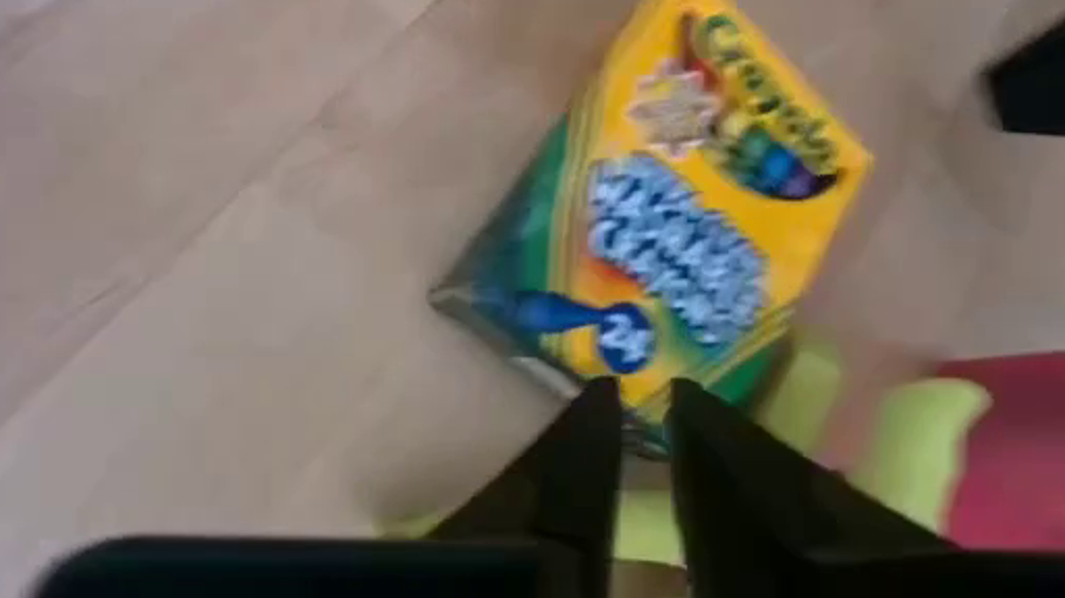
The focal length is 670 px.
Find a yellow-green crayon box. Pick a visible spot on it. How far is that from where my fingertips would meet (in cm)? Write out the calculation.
Where the fingertips would meet: pixel (639, 406), depth ≈ 11.0 cm
Yellow-green crayon box: pixel (634, 270), depth ≈ 15.2 cm
Ahead = object depth − fingertip depth = 15.2 − 11.0 = 4.2 cm
Right of the fingertips ≈ 0.3 cm
Down from the fingertips ≈ -2.3 cm
Total distance = √(ahead² + right² + down²) = √(4.2² + 0.3² + (-2.3)²) = 4.8 cm
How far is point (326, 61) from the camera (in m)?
0.150
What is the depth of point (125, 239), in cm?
13.3
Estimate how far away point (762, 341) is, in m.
0.165
